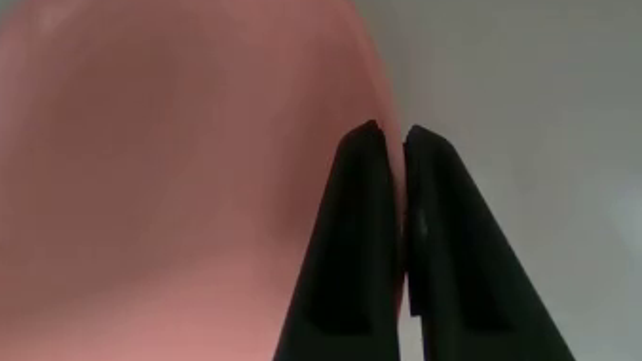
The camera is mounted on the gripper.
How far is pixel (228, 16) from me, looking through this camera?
158 millimetres from the camera.
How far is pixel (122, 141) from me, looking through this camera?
175 millimetres from the camera.
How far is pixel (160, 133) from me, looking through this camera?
169 millimetres from the camera.
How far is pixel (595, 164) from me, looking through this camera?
155 millimetres from the camera.
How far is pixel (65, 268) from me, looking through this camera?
176 millimetres from the camera.
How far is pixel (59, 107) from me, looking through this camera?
186 millimetres from the camera.
